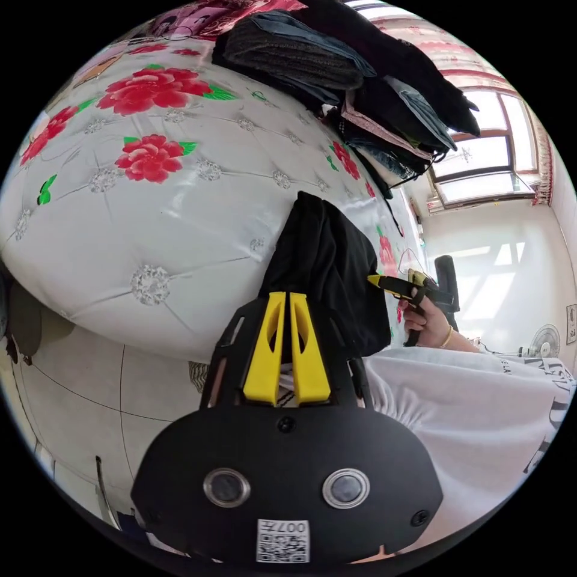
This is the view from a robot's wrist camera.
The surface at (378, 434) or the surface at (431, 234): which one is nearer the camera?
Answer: The surface at (378, 434).
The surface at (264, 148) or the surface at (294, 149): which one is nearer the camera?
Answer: The surface at (264, 148).
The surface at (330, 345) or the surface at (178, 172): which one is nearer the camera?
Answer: The surface at (330, 345).
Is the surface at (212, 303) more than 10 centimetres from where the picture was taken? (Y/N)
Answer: Y.
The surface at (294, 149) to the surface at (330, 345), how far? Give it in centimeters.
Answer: Approximately 43.6 centimetres.
